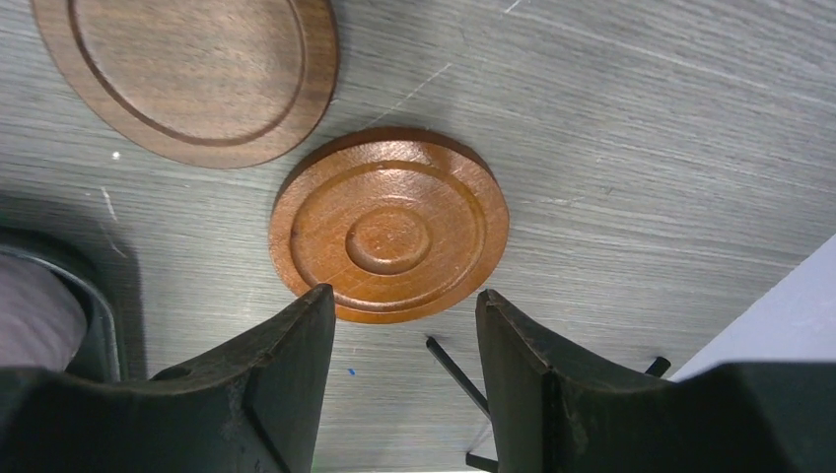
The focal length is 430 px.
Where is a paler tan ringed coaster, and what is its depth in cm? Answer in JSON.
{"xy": [390, 221], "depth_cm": 19.3}
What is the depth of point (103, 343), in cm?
21.5
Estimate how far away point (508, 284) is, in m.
0.240
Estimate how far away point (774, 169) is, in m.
0.209
